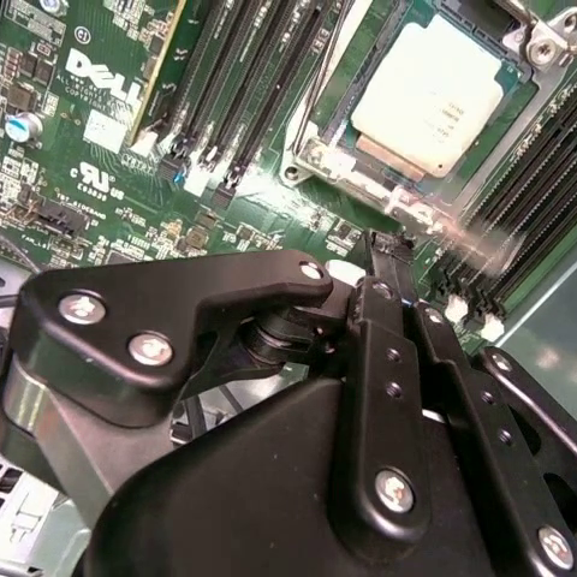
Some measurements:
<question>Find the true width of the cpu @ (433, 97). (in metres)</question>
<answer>0.042 m</answer>
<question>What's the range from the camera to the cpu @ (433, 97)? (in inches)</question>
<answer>6.4 in</answer>
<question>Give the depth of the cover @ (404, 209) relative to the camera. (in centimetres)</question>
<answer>18.7 cm</answer>
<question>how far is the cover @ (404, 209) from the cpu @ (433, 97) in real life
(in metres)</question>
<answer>0.043 m</answer>
